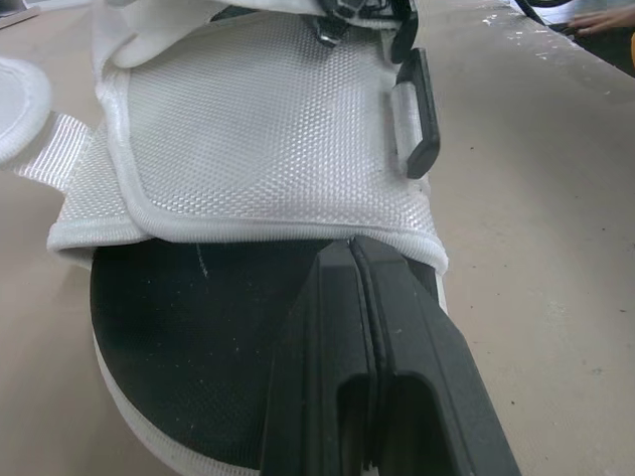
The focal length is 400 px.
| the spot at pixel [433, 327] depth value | 6 centimetres. |
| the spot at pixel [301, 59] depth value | 12 centimetres. |
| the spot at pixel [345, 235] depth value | 10 centimetres. |
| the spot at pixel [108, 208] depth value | 11 centimetres. |
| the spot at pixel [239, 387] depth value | 9 centimetres. |
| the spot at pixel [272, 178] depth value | 10 centimetres. |
